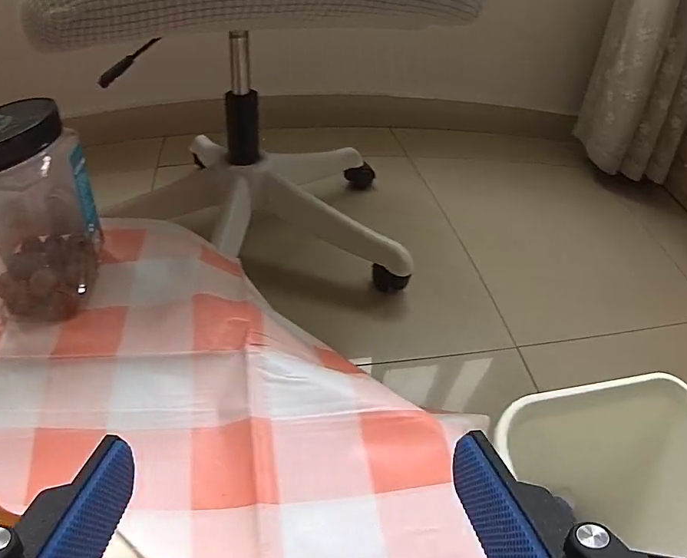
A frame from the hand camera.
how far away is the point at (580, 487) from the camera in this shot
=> 42.1 cm.
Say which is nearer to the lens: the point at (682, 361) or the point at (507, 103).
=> The point at (682, 361).
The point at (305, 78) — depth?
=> 112.5 cm.
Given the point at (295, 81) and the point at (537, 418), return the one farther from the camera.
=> The point at (295, 81).
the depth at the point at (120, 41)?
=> 31.6 cm.
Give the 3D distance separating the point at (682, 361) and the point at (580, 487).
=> 51.1 cm.
